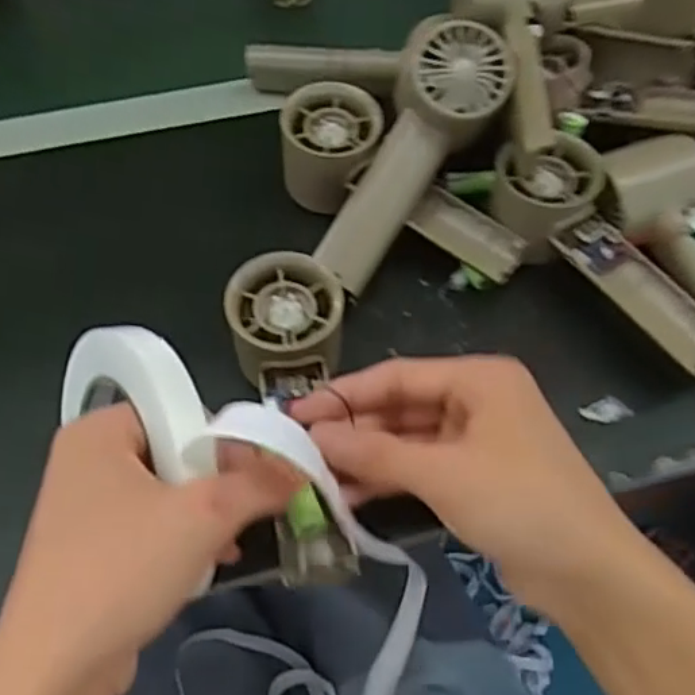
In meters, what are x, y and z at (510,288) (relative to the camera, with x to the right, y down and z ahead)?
(0.094, -0.034, 0.436)

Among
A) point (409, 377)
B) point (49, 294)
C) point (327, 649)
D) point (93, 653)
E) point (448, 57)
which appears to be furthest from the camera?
point (327, 649)

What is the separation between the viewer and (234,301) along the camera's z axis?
1.217 ft

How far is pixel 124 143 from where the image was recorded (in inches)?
19.28

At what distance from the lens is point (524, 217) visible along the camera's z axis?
1.403 feet

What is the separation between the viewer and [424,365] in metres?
0.320

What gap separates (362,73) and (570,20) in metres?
0.135

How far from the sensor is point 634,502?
1089mm

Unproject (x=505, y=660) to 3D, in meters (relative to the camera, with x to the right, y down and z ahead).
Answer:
(0.106, 0.210, 0.506)

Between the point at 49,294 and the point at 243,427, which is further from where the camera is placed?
the point at 49,294

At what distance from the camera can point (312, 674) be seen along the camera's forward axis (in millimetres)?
536

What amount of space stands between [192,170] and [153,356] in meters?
0.251

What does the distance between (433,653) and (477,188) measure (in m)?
0.294

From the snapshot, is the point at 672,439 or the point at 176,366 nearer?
the point at 176,366

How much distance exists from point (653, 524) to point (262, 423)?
977 millimetres

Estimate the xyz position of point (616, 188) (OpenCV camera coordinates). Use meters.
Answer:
(0.149, -0.088, 0.419)

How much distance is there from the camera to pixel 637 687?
0.286 meters

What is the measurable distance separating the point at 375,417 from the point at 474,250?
0.148 metres

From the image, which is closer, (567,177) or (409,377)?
(409,377)

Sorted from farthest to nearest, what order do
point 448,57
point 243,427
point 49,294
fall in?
point 49,294 > point 448,57 > point 243,427

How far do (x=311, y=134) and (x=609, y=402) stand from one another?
0.223 meters

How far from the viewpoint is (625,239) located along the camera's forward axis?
0.416m

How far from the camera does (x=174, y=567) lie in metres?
0.248
